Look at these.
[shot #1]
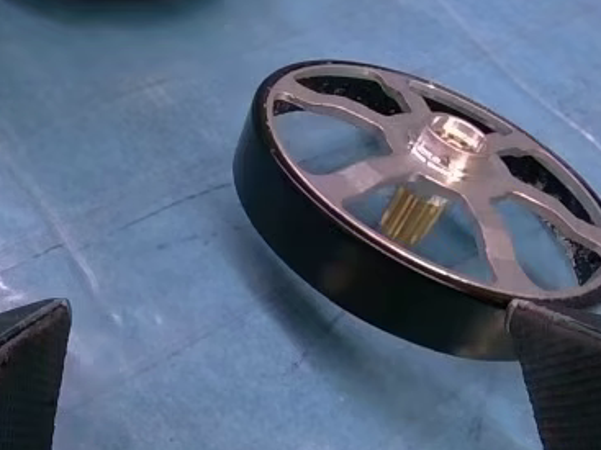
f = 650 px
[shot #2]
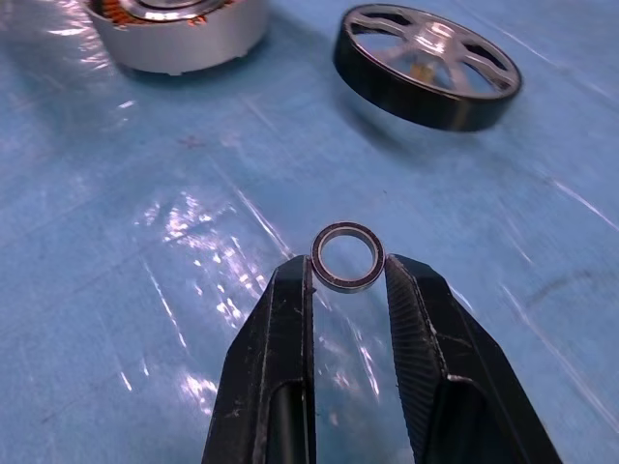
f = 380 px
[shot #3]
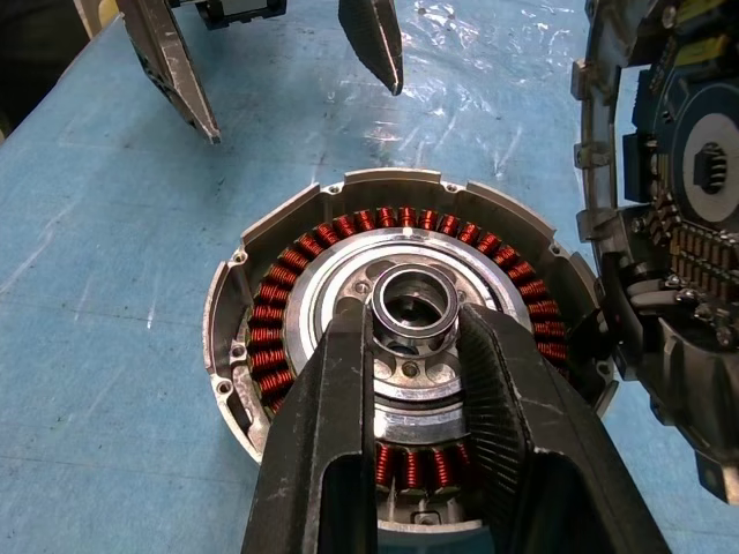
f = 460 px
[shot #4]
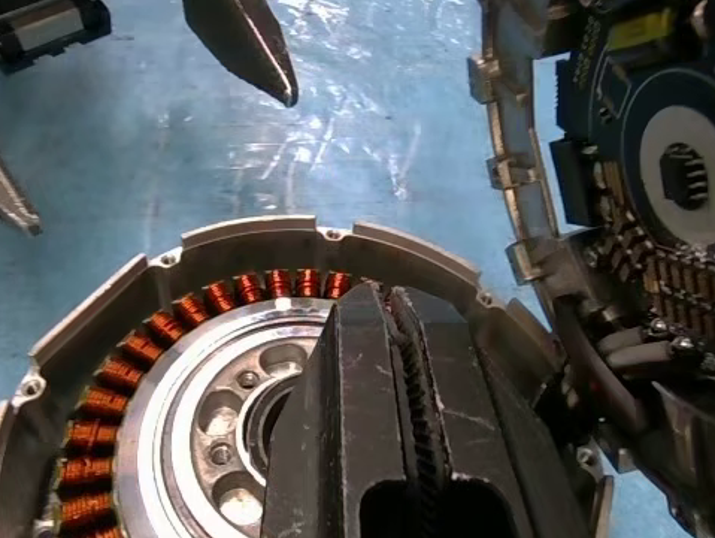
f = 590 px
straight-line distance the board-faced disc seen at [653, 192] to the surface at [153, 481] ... 3.3 inches.
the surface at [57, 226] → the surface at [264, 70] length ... 3.0 inches.
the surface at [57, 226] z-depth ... 6.4 inches.
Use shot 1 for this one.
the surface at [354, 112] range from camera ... 5.9 inches.
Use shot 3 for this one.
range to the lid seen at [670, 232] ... 3.3 inches.
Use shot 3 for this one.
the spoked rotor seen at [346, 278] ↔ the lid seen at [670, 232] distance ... 2.7 inches.
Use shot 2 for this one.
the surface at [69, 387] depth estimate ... 4.9 inches.
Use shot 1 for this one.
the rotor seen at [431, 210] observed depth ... 5.8 inches.
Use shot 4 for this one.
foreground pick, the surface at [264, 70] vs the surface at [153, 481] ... The surface at [153, 481].
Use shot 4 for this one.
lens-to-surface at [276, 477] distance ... 2.4 inches.
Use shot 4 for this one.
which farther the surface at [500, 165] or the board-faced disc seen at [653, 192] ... The surface at [500, 165].
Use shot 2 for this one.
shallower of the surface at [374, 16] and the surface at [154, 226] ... The surface at [154, 226].
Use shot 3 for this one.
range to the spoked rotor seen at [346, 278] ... 4.4 inches.
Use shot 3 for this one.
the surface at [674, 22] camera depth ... 3.0 inches.
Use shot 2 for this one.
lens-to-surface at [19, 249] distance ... 6.0 inches.
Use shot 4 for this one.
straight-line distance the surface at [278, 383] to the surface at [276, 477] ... 1.7 inches.
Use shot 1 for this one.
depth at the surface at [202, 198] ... 6.5 inches.
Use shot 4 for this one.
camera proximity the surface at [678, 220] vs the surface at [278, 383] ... The surface at [678, 220].
